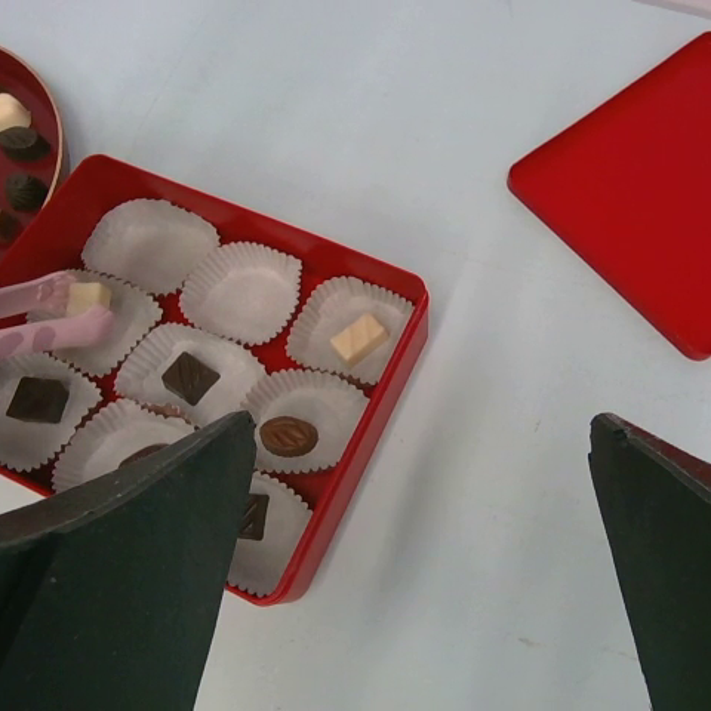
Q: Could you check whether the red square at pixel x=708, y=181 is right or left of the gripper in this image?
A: right
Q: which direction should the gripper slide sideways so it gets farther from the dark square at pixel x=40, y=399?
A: right
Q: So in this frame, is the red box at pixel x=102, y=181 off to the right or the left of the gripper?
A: left
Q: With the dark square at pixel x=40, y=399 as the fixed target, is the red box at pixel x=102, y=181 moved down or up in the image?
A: down
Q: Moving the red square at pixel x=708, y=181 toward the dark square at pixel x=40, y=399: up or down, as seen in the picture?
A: down
